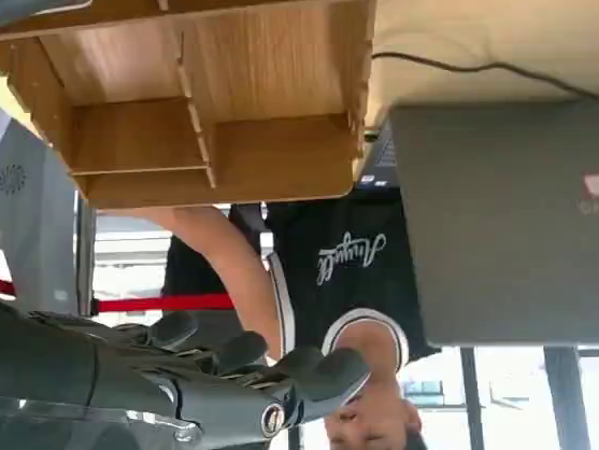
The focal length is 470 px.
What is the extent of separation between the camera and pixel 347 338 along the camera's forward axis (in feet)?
3.30

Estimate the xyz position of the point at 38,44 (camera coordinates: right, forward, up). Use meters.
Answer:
(-0.162, 0.274, 0.112)

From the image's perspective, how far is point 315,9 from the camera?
0.897 feet

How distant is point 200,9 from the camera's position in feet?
0.71

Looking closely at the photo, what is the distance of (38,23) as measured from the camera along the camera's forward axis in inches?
8.61

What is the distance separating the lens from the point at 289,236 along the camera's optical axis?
1.08m

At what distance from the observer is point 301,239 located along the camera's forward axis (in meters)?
1.07

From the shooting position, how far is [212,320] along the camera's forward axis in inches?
69.60

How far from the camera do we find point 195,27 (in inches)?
10.72

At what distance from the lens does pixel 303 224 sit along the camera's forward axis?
1077mm
